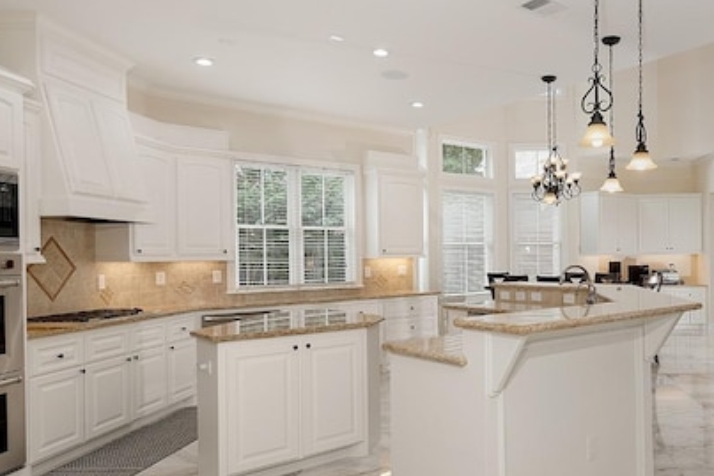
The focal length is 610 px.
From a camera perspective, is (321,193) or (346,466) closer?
(346,466)

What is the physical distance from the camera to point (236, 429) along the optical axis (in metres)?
3.48

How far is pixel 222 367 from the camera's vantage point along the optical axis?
3436 millimetres

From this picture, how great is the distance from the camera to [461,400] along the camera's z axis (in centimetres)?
246

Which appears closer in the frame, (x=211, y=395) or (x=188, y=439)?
(x=211, y=395)

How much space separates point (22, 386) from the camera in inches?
149

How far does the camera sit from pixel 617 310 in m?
2.69

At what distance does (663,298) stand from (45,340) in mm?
3766

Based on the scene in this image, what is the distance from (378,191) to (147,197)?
2.73m

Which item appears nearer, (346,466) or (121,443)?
(346,466)

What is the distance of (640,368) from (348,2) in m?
2.99

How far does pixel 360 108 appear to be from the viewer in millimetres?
7016

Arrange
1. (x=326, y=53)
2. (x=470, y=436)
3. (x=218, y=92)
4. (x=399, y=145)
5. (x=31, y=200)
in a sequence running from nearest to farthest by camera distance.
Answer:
(x=470, y=436)
(x=31, y=200)
(x=326, y=53)
(x=218, y=92)
(x=399, y=145)

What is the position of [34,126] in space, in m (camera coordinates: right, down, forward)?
(-2.16, -0.75, 4.45)

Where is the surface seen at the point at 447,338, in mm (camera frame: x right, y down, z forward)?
(438, 486, 2867)

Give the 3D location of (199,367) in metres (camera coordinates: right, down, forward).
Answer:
(-0.89, 0.75, 3.61)

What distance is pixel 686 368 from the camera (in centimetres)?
643

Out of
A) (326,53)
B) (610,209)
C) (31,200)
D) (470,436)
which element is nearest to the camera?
(470,436)

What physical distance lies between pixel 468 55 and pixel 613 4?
138cm

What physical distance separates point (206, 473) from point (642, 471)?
241 centimetres

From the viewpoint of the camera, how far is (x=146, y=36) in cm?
493

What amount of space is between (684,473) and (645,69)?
350 inches

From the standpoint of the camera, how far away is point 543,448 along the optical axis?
2522mm
